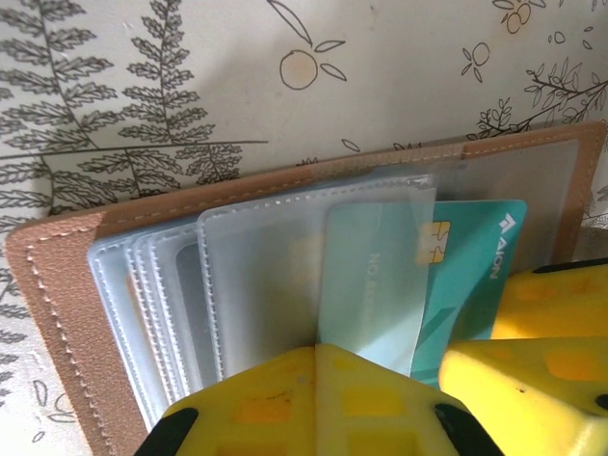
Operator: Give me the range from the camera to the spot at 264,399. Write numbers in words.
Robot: Seven centimetres.
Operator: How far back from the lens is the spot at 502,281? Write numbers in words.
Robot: Ten centimetres.
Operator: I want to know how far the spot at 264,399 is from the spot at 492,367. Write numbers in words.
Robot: Five centimetres.
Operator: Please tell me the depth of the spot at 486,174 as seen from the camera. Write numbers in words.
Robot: Ten centimetres.
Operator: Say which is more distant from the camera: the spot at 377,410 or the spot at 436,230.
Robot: The spot at 436,230.
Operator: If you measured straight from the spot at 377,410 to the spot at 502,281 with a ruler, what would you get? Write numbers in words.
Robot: Six centimetres.
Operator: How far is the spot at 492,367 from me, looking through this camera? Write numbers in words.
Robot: Nine centimetres.
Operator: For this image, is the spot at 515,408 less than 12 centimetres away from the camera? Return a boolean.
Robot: True
